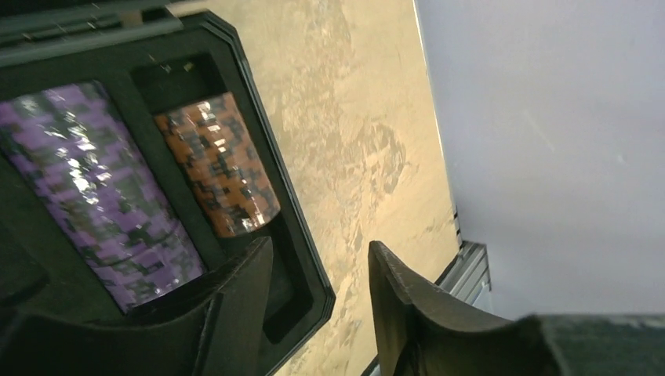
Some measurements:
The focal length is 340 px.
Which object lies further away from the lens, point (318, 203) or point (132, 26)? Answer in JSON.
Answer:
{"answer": "point (318, 203)"}
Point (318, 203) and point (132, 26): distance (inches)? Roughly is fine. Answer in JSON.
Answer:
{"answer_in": 7}
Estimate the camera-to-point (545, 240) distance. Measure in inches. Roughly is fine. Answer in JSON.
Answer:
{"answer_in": 18}
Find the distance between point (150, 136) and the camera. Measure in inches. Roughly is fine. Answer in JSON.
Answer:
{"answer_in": 6}
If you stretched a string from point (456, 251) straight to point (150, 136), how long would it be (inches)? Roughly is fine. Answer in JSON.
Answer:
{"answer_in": 17}
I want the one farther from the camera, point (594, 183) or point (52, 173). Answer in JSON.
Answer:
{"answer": "point (594, 183)"}
